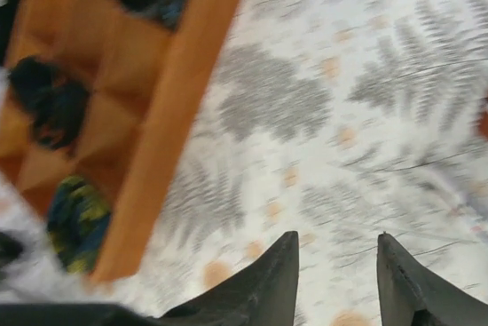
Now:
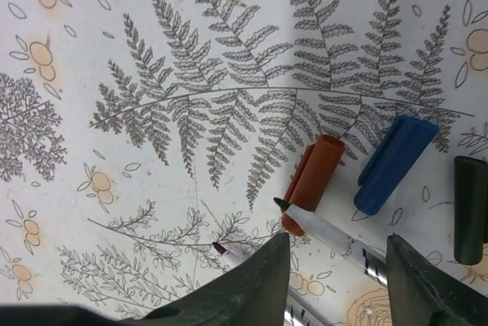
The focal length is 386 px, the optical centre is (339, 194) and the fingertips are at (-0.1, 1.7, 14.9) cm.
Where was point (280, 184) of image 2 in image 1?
[465, 118]
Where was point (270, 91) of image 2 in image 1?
[463, 63]
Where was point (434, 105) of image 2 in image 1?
out of view
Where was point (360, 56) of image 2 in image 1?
out of view
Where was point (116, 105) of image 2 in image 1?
[365, 86]
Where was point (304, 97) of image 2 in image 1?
[484, 63]
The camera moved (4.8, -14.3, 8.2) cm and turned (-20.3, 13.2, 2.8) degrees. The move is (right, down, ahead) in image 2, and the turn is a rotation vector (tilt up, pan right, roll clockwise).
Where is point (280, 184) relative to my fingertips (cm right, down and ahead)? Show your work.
Same point in image 1: (465, 118)
Lens distortion: small
Without the rotation = (465, 118) rotated by (20.3, -13.2, -2.8) degrees = (375, -39)
Shift in y = -39 − 184 = -223 px
Pixels from centre = -39 − 194 = -233 px
Depth = (focal length × move down − pixels from centre × move ahead) ÷ shift = (386 × (-14.3) − (-233) × 8.2) ÷ (-223) = (-5519.8 − (-1910.6)) ÷ (-223) = -3609.2 ÷ (-223) = 16.2 cm
Right of the camera = (x − centre x) × depth ÷ focal length = (280 − 339) × 16.2 ÷ 386 = -2.5 cm
Down from the camera = (y − centre y) × depth ÷ focal length = (184 − 194) × 16.2 ÷ 386 = -0.4 cm
From the fingertips = (right, down, depth) − fingertips = (-2.5, -0.4, 16.2) − (-0.1, 1.7, 14.9) = (-2.4, -2.1, 1.3) cm
Is that point where the fingertips would close? no
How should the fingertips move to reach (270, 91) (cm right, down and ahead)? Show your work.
Same point in image 1: (463, 63)
Lens distortion: small
Without the rotation = (463, 63) rotated by (20.3, -13.2, -2.8) degrees = (374, -112)
Shift in y = -112 − 91 = -203 px
Pixels from centre = -112 − 194 = -306 px
Depth = (focal length × move down − pixels from centre × move ahead) ÷ shift = (386 × (-14.3) − (-306) × 8.2) ÷ (-203) = (-5519.8 − (-2509.2)) ÷ (-203) = -3010.6 ÷ (-203) = 14.8 cm
Right of the camera = (x − centre x) × depth ÷ focal length = (270 − 339) × 14.8 ÷ 386 = -2.6 cm
Down from the camera = (y − centre y) × depth ÷ focal length = (91 − 194) × 14.8 ÷ 386 = -3.9 cm
From the fingertips = (right, down, depth) − fingertips = (-2.6, -3.9, 14.8) − (-0.1, 1.7, 14.9) = (-2.5, -5.6, -0.1) cm
Is that point where the fingertips would close? no
